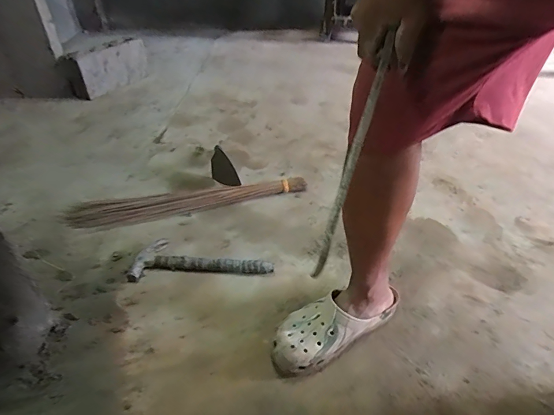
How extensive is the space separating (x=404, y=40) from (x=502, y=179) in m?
0.976

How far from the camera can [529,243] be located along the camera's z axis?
972mm

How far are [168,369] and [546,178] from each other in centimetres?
120.4

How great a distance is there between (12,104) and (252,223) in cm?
141.4

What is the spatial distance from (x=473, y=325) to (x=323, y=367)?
0.325 meters

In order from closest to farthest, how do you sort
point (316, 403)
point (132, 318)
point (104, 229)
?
1. point (316, 403)
2. point (132, 318)
3. point (104, 229)

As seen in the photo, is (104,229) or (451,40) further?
(104,229)

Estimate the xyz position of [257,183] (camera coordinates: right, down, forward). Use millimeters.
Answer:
(-63, -76, 1216)

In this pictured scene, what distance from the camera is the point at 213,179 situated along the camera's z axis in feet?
4.189

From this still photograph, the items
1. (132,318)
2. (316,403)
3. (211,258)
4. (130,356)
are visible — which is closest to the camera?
(316,403)

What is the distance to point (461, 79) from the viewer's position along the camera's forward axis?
0.491m

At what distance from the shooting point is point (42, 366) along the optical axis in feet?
2.392

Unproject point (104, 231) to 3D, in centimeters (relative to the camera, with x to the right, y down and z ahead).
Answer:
(-48.6, 6.7, 106.7)

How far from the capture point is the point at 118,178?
4.249 feet

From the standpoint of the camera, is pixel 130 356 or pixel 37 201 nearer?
pixel 130 356

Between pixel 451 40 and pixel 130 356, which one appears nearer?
pixel 451 40

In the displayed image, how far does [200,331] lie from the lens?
78.9 cm

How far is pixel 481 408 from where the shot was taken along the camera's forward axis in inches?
25.39

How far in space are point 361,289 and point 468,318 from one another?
10.03 inches

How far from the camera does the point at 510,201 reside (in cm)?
115.3

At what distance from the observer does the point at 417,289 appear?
85.7cm

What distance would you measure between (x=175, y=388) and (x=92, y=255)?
461mm

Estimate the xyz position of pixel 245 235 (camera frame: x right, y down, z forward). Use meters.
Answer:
(-0.086, 0.078, 1.040)
